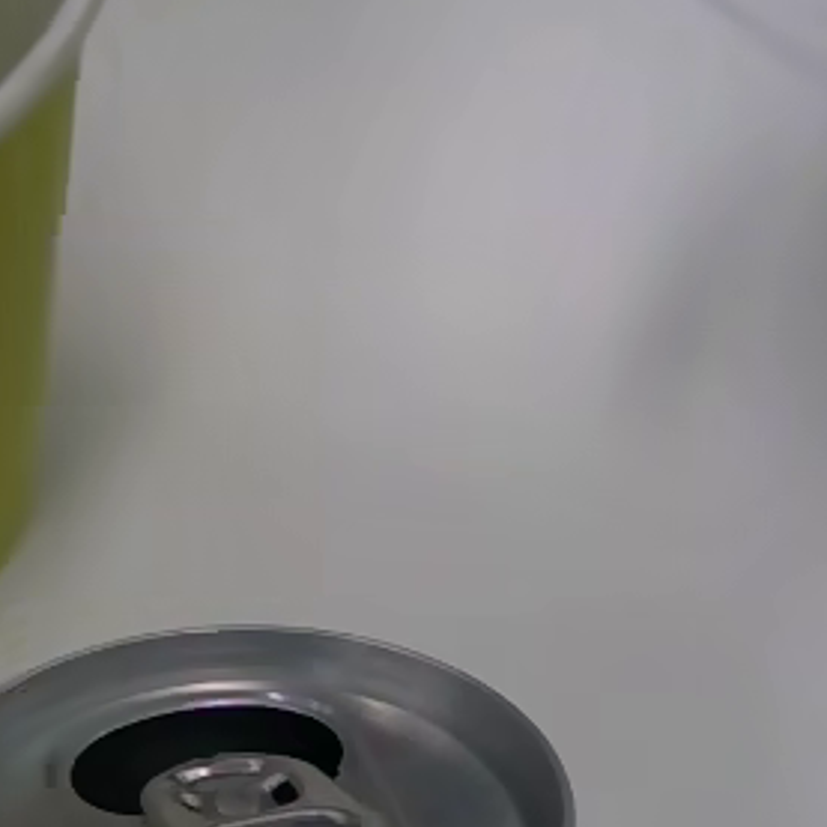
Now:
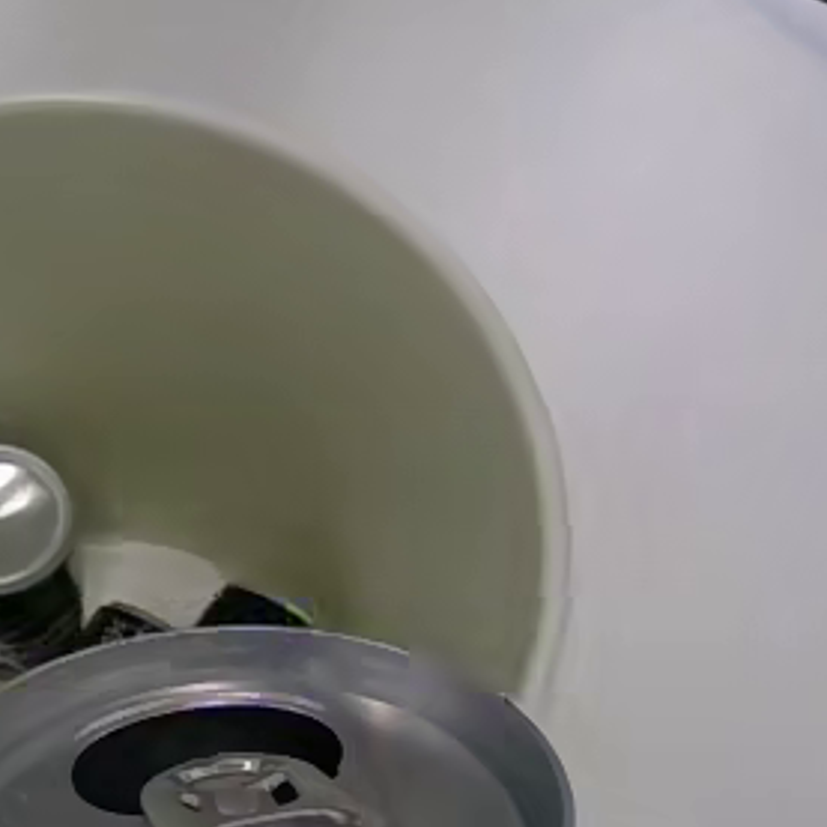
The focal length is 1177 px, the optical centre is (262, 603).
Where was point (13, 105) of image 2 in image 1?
out of view
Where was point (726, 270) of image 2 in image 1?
[483, 72]
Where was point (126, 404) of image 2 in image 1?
out of view
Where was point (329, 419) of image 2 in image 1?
out of view
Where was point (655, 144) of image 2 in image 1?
out of view
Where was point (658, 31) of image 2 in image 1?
out of view
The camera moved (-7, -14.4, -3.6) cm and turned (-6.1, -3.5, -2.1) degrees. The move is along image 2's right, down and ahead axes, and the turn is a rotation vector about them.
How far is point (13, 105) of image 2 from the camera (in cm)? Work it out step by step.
In image 1: out of view, so can't triangulate
Depth ≈ 26.6 cm
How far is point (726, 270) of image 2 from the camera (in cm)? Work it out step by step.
In image 1: (483, 72)
Lens distortion: small
With the camera's turn undone = (483, 72) rotated by (6.1, 3.5, 2.1) degrees = (597, -86)
Disparity in y = -86 − 270 = -356 px
Pixels from centre = -86 − 603 = -689 px
Depth = (focal length × move down − pixels from centre × move ahead) ÷ disparity = (1177 × (-14.4) − (-689) × (-3.6)) ÷ (-356) = (-16948.8 − 2480.4) ÷ (-356) = -19429.2 ÷ (-356) = 54.6 cm
